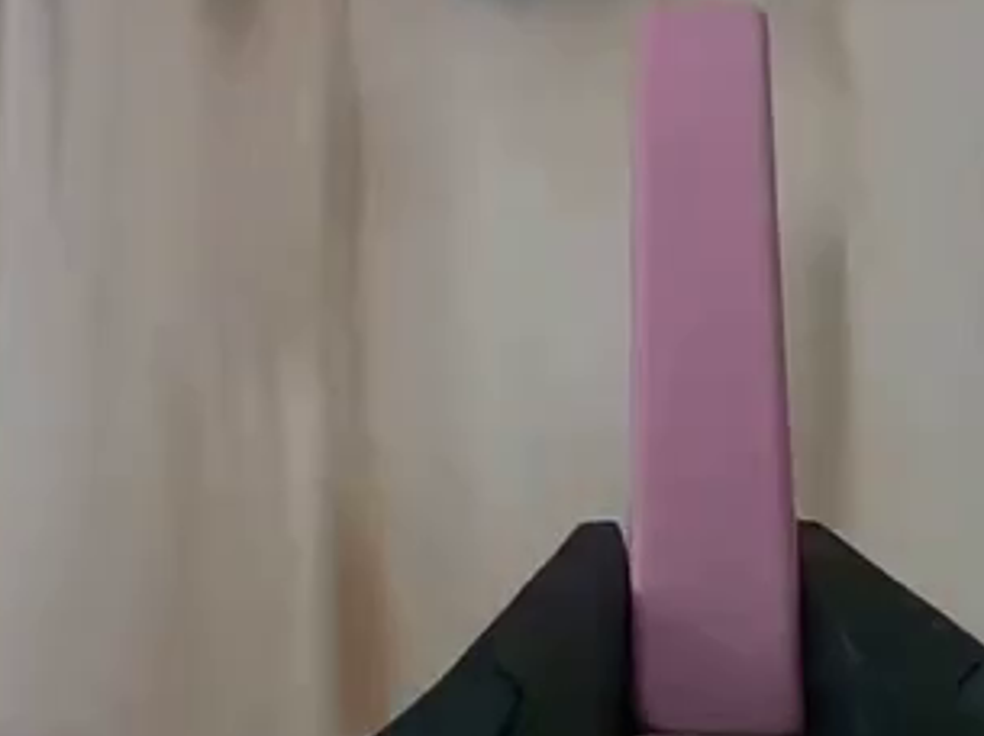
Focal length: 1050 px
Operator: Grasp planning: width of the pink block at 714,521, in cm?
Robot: 1.5
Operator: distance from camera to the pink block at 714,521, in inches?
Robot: 3.8
